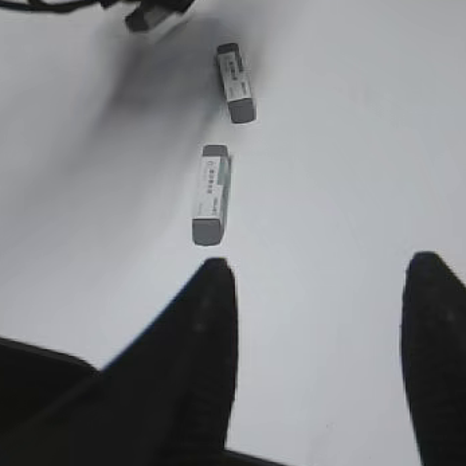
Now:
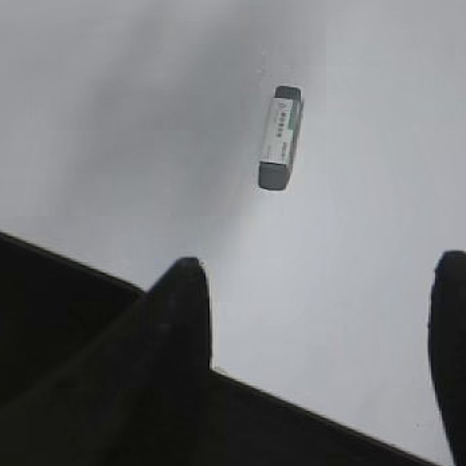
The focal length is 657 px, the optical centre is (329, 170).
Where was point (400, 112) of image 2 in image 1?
[325, 156]
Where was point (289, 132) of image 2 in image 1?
[219, 187]
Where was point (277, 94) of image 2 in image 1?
[204, 154]
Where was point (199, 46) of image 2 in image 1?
[126, 118]
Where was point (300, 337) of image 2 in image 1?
[246, 387]
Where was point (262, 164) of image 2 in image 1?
[195, 221]
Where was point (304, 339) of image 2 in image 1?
[250, 388]
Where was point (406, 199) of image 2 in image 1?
[338, 238]
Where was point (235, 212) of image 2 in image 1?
[173, 272]
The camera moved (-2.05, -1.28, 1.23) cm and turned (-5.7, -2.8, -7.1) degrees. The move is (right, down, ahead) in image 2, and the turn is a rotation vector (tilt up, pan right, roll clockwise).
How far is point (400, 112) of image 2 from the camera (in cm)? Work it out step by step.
Match in image 1: (325, 156)
Lens distortion: small
With the camera's turn undone = (325, 156) rotated by (5.7, 2.8, 7.1) degrees = (363, 92)
Disparity in x = 363 - 400 = -37 px
Pixels from centre = 363 - 329 = 34 px
Depth = (focal length * move right - pixels from centre * move ahead) / disparity = (657 * (-2.05) - 34 * 1.23) / (-37) = (-1346.85 - 41.82) / (-37) = -1388.67 / (-37) = 37.5 cm
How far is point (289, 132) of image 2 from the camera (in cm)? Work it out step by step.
Match in image 1: (219, 187)
Lens distortion: small
With the camera's turn undone = (219, 187) rotated by (5.7, 2.8, 7.1) degrees = (254, 110)
Disparity in x = 254 - 289 = -35 px
Pixels from centre = 254 - 329 = -75 px
Depth = (focal length * move right - pixels from centre * move ahead) / disparity = (657 * (-2.05) - (-75) * 1.23) / (-35) = (-1346.85 - (-92.25)) / (-35) = -1254.6 / (-35) = 35.8 cm
